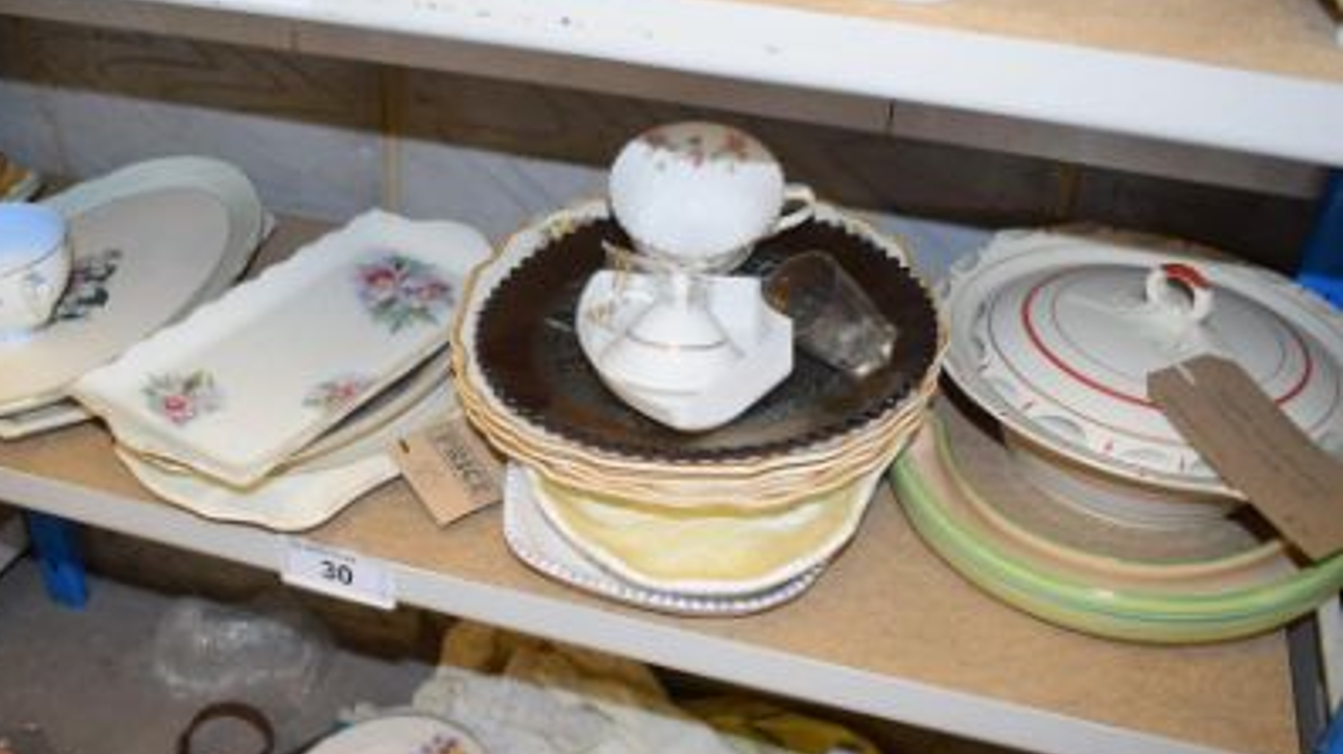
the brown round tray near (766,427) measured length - 22.6 centimeters
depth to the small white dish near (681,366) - 88.3 centimeters
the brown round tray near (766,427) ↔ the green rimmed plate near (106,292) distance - 44.2 centimeters
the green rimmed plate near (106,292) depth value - 111.6 centimeters
